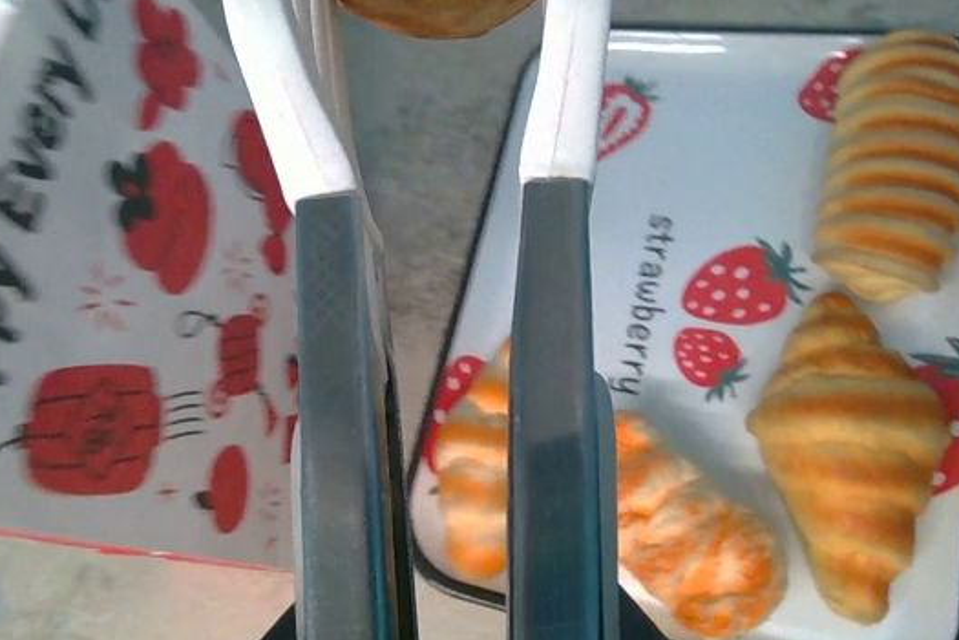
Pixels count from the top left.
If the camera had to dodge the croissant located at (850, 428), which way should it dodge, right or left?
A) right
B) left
B
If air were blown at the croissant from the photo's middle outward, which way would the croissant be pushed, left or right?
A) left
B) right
B
